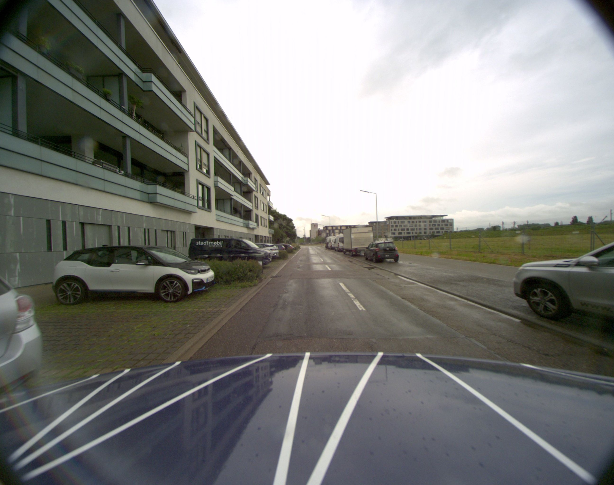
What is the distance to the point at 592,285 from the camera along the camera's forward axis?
333cm

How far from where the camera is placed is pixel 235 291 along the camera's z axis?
7592 millimetres

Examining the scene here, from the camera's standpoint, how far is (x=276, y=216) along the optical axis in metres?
78.6

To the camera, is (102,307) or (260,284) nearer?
(102,307)

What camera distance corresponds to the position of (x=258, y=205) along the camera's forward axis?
43848 mm

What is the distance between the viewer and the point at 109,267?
19.0ft

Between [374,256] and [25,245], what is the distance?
16.3m

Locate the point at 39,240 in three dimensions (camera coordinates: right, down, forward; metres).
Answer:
(-10.01, -0.14, 8.05)

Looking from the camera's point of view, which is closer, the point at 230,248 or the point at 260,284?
the point at 260,284

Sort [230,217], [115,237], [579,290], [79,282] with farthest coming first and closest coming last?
[230,217] → [115,237] → [79,282] → [579,290]

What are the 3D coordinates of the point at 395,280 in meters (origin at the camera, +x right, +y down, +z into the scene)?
(3.61, 1.49, 8.92)

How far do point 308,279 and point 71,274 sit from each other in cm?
748

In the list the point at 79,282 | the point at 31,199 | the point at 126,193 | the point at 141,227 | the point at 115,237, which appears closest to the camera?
the point at 79,282

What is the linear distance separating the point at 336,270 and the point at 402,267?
382 cm

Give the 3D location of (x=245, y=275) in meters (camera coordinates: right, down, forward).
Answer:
(-2.40, 1.16, 8.19)

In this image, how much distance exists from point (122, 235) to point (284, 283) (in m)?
9.74

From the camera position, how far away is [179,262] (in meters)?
7.16

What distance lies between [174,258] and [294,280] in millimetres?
4525

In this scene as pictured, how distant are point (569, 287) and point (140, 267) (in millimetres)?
10214

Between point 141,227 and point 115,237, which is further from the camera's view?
point 141,227

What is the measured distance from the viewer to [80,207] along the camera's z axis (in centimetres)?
953

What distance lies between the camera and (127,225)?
471 inches

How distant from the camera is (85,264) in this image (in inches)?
230
